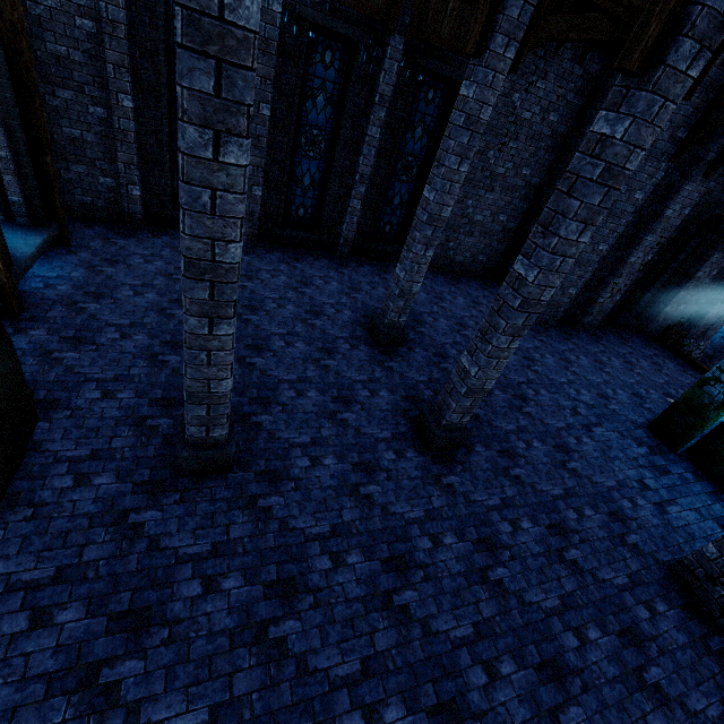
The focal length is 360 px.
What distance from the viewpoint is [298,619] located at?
403cm

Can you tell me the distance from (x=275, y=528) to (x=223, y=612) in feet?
3.42

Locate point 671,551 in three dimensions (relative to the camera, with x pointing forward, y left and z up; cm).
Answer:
(629, -538, -329)

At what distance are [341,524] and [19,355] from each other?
18.5ft

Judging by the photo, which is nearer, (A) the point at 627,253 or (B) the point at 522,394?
(B) the point at 522,394

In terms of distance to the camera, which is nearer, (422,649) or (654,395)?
(422,649)

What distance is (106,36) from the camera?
7.44 m

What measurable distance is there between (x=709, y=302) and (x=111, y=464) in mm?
20674

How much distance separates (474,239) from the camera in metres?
13.2

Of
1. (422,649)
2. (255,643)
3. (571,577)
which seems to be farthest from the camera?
(571,577)

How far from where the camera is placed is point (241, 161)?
2803mm

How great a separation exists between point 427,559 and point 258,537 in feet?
7.51

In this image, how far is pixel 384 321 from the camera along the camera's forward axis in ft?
27.7

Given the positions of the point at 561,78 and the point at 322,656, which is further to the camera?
the point at 561,78

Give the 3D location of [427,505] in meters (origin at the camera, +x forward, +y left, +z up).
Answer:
(5.64, -1.01, -2.23)

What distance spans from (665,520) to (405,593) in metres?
5.65

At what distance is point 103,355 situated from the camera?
20.2 feet

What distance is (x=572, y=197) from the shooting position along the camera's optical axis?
13.4 feet

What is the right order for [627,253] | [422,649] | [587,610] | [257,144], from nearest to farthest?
[422,649] → [587,610] → [257,144] → [627,253]

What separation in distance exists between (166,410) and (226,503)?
1902mm

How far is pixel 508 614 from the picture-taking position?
470cm

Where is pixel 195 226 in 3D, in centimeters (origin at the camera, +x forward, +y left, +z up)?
(300, 138, 112)

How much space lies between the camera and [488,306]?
12.5 meters
